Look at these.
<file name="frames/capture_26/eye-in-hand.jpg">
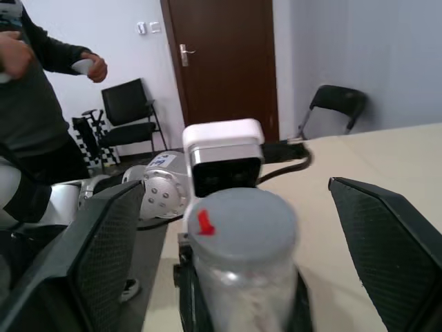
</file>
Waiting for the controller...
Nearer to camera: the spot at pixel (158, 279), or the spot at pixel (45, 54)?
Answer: spot at pixel (158, 279)
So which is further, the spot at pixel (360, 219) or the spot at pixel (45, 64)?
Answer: spot at pixel (45, 64)
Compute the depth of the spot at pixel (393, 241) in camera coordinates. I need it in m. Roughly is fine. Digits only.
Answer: 0.07
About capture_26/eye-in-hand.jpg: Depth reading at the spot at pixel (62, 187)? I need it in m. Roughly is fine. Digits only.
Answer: 0.31
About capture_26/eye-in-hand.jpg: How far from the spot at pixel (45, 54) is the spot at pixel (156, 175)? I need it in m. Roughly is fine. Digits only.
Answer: 0.91
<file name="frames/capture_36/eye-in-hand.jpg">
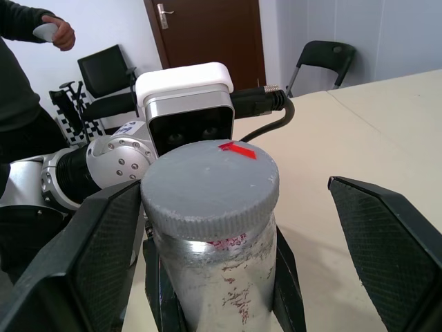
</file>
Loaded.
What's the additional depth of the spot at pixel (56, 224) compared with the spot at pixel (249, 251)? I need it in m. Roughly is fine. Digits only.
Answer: 0.19
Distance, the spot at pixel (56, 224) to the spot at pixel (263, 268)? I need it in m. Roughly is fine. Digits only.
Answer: 0.26
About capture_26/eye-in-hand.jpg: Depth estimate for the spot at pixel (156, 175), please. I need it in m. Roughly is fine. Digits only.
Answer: 0.26
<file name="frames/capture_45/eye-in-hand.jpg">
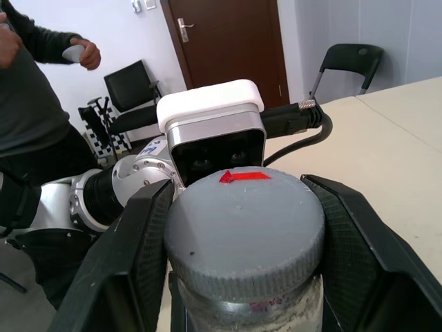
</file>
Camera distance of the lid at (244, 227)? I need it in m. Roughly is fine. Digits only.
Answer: 0.07
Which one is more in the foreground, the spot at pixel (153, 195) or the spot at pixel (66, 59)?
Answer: spot at pixel (153, 195)
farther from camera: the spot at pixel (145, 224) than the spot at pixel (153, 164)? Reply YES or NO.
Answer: NO
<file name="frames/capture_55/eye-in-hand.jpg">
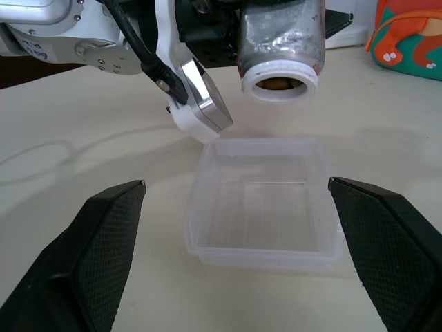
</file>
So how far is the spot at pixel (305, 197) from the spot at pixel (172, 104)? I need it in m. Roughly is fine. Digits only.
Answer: 0.15
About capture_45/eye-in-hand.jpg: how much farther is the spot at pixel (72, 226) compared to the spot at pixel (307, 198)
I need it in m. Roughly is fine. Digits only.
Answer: 0.18
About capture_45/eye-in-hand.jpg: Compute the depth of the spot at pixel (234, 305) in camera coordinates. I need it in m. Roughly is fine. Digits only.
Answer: 0.07
